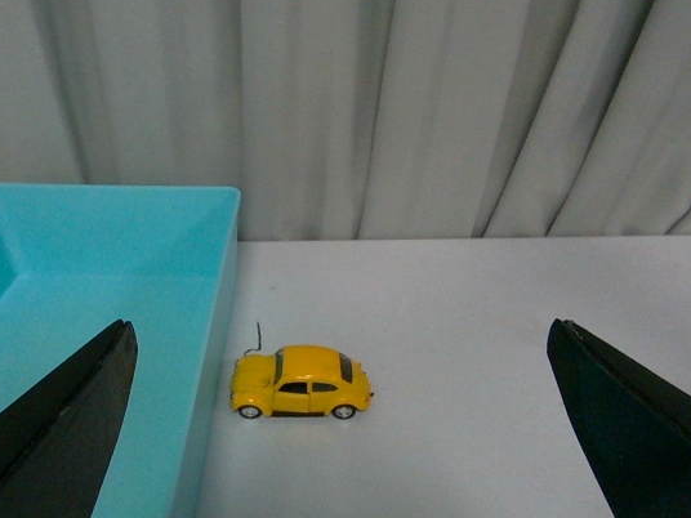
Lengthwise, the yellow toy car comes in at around 10.2 cm.
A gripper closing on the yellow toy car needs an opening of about 5.0 cm.
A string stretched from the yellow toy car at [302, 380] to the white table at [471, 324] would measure 19.0 cm.
